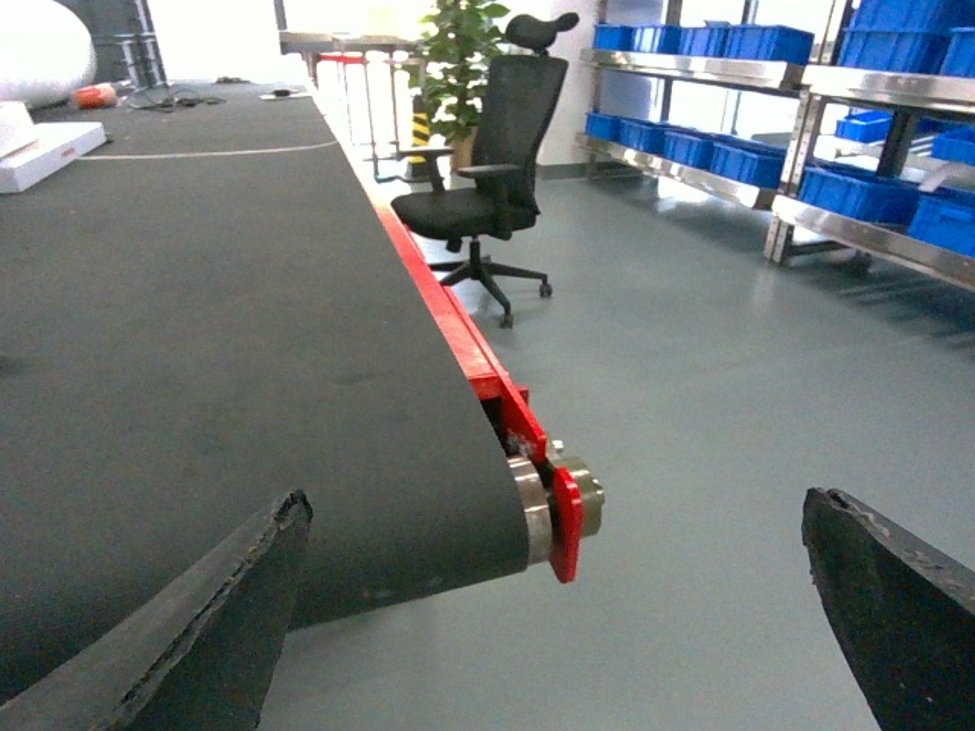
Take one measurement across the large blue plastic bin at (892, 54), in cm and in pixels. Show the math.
Real size ≈ 13.3 cm
Edge pixels: (892, 70), (894, 32)
Size in the image = √((894 − 892)² + (70 − 32)²) = 38 px
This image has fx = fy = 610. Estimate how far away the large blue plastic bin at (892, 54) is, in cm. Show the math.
Distance from the camera = focal length × real size ÷ size in the image = 610 × 13.3 ÷ 38 = 213.5 cm
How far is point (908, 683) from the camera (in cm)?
7.8
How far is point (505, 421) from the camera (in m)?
0.559
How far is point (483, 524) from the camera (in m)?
0.435
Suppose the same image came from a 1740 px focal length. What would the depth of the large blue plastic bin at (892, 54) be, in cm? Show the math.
Distance from the camera = focal length × real size ÷ size in the image = 1740 × 13.3 ÷ 38 = 609.0 cm
